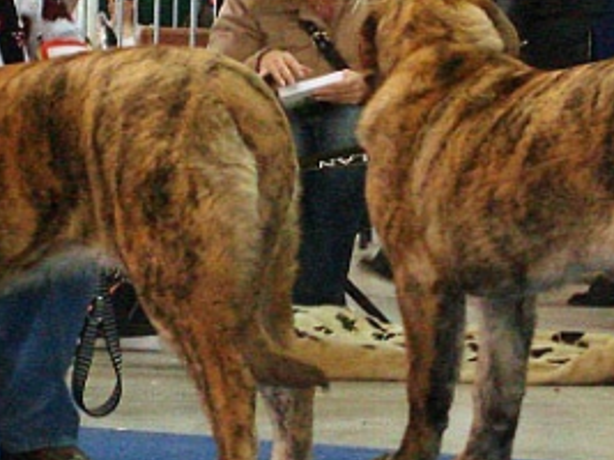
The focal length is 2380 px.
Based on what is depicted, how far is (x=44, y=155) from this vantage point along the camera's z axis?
13.1 feet

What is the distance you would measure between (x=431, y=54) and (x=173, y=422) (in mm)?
1341

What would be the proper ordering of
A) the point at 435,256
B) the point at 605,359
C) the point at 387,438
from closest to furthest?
the point at 435,256 → the point at 387,438 → the point at 605,359

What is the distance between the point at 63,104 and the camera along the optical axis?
13.1ft

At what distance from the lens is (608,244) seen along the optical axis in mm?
4256

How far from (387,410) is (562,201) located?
1.79m

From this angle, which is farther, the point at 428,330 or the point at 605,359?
the point at 605,359

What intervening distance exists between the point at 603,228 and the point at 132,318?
11.1 feet

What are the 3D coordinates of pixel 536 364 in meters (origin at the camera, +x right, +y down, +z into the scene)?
(0.64, 0.37, 6.68)

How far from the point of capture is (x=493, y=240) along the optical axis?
445cm

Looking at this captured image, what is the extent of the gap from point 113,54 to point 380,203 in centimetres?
87

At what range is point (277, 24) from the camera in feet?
22.6

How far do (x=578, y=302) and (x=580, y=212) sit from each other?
16.6 feet

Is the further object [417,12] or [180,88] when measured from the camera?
[417,12]

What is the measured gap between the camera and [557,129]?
433cm

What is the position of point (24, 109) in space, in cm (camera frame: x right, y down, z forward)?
(-48, -20, 402)

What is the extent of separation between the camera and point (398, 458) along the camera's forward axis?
464cm

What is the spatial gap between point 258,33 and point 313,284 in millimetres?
764

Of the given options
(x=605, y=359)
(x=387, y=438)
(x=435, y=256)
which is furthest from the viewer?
(x=605, y=359)

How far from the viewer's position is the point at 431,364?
463 cm

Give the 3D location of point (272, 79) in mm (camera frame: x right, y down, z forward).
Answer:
(-97, -426, 6743)

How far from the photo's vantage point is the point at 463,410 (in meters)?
6.14

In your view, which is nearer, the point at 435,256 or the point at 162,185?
the point at 162,185
